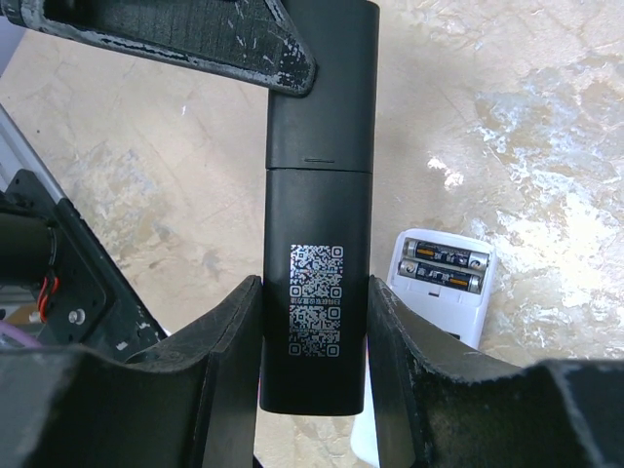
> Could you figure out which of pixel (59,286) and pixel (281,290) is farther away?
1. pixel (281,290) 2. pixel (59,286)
2
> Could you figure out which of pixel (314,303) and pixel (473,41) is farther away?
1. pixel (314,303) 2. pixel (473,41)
2
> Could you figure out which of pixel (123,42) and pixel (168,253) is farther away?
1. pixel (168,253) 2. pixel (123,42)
1
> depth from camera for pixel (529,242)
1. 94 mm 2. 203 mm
2
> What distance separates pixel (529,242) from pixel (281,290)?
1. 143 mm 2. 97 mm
1
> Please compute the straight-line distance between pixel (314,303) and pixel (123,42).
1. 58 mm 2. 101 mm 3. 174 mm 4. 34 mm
2
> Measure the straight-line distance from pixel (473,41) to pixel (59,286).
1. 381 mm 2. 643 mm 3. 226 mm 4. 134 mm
1
